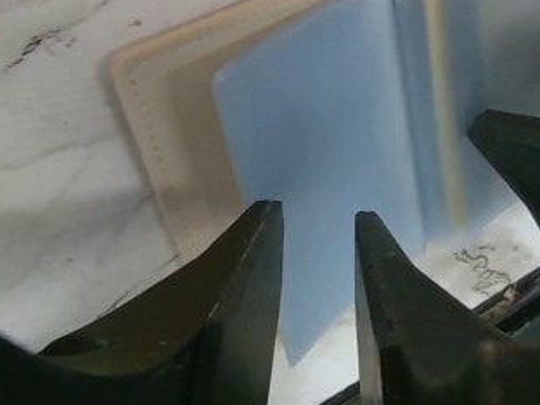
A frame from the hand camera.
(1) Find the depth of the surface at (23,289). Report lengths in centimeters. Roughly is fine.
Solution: 16
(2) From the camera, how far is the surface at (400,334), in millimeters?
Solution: 80
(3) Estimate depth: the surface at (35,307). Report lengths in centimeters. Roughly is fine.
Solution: 17
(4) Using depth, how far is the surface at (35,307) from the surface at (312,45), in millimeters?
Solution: 90
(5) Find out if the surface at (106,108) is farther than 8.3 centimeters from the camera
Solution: Yes
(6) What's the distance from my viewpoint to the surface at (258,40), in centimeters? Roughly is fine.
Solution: 16
